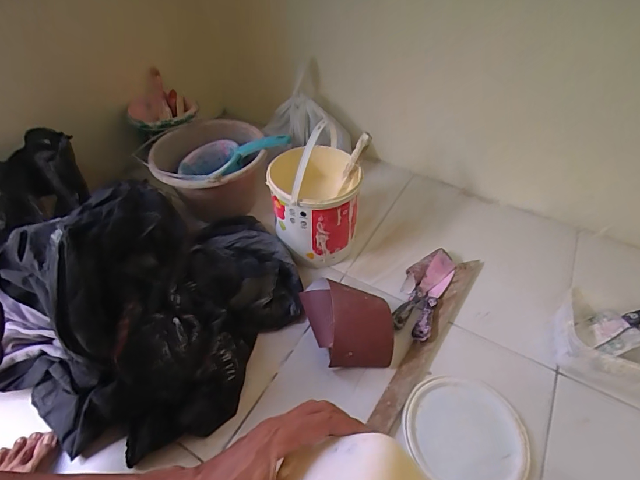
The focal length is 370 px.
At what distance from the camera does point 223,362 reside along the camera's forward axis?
22.64 inches

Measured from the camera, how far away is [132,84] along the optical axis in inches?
38.40

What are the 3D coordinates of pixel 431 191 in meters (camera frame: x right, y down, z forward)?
(0.293, -0.128, 0.976)

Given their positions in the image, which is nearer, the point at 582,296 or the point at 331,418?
the point at 331,418

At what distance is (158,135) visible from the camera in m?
0.859

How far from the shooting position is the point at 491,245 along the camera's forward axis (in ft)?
2.820

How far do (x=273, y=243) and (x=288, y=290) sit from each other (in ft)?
0.319

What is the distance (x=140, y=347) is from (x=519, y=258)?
30.77 inches

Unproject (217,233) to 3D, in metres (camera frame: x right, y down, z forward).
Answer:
(-0.211, -0.013, 0.758)

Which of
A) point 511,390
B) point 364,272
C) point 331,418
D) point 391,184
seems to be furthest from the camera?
point 391,184

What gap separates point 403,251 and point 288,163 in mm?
316

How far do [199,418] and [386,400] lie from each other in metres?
0.284

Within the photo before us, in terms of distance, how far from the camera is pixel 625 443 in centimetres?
54.6

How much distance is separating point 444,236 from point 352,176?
0.977 ft

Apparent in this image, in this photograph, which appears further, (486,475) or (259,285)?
(259,285)

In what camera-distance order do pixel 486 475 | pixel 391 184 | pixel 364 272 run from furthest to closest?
pixel 391 184 > pixel 364 272 > pixel 486 475

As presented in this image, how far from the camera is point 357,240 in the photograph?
2.710ft

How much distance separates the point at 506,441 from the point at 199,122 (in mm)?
897

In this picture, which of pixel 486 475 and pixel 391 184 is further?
pixel 391 184

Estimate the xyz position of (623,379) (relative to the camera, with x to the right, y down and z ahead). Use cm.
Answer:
(46.2, 21.2, 56.2)

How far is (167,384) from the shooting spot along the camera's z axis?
538 mm

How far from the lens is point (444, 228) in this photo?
0.891m

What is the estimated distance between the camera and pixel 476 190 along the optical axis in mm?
953
